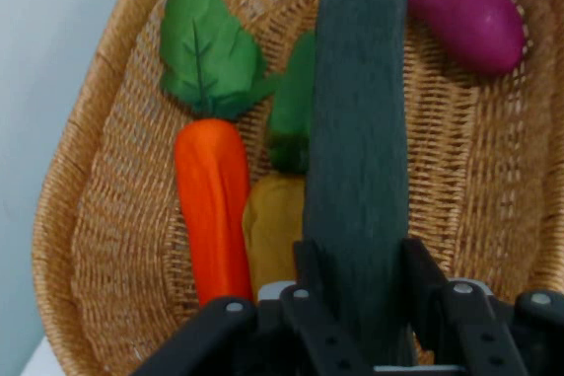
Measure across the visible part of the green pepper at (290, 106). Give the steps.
Physical size: about 7.2 cm
Edge pixels: (285, 172), (295, 43)
Size in pixels = sqrt((295 - 285)^2 + (172 - 43)^2) = 129 px
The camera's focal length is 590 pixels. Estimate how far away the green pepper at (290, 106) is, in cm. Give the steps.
Distance from the camera = focal length * physical size / size in pixels = 590 * 7.2 / 129 = 32.9 cm
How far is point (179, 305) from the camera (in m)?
0.344
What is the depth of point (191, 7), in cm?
37.1
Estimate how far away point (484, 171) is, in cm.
33.5
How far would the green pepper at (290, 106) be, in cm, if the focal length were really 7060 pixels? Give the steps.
Distance from the camera = focal length * physical size / size in pixels = 7060 * 7.2 / 129 = 394.0 cm
